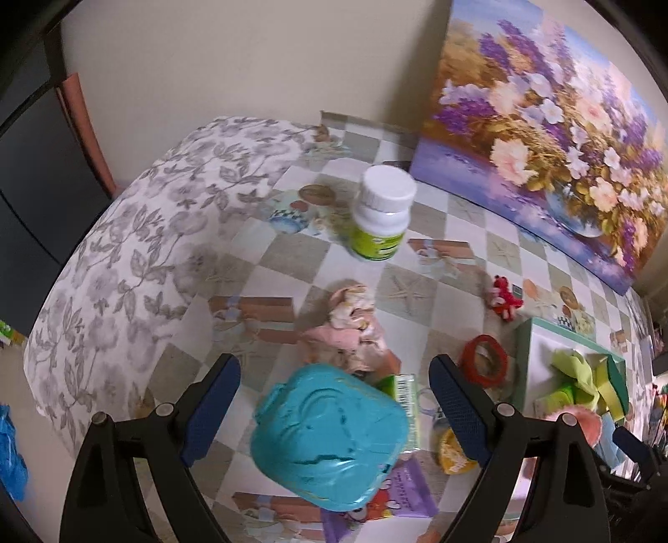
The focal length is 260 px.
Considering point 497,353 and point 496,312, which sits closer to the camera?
point 497,353

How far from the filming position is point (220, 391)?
0.089 m

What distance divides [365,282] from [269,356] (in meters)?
0.127

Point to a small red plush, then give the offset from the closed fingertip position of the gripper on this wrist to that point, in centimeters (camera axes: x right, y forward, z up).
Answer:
(505, 296), offset (20.4, 12.2, 2.4)

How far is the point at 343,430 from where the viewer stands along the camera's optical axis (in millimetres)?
127

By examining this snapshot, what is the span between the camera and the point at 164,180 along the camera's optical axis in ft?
1.170

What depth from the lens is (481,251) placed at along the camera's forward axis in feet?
1.015

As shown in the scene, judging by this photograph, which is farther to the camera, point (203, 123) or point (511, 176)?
point (203, 123)

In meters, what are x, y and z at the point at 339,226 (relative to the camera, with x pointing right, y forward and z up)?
(0.008, 0.313, 0.075)

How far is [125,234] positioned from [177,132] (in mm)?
486

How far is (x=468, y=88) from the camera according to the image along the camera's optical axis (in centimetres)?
24.2

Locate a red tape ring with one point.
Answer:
(484, 361)

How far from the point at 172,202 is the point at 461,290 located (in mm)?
430

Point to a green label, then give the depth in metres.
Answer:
(376, 244), 0.248 metres

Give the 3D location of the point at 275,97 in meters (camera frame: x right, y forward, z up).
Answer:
(-0.122, 0.425, 0.403)

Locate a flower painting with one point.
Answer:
(543, 145)

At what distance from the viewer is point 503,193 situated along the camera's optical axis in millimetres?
323

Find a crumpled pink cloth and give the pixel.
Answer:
(355, 330)

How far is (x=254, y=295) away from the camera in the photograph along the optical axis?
262 mm

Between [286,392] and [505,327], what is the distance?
0.865ft

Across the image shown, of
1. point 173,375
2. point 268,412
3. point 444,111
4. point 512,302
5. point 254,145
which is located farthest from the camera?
point 254,145

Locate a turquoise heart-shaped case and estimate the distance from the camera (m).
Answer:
(330, 435), 0.125 m

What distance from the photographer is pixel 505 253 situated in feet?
1.022
